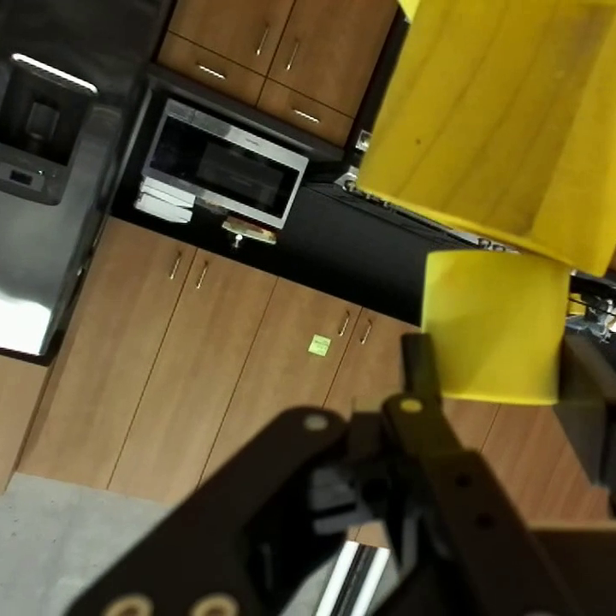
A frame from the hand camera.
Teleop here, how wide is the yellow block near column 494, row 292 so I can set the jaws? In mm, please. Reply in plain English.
The breadth of the yellow block near column 494, row 292 is about 36 mm.
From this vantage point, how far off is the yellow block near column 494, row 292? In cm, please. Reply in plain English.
The distance between the lens and the yellow block near column 494, row 292 is 15.7 cm.
